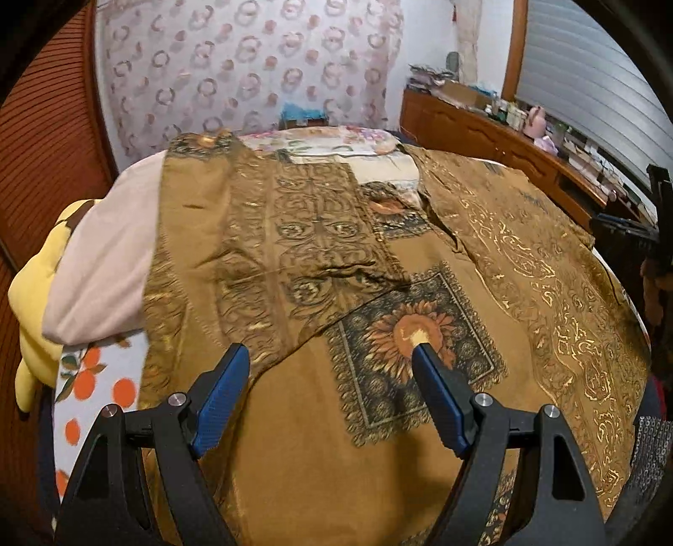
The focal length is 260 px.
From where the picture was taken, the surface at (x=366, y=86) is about 159.1 centimetres away.
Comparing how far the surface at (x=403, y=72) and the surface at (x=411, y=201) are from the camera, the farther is the surface at (x=403, y=72).
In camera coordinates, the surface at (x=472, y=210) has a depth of 24.5 centimetres.
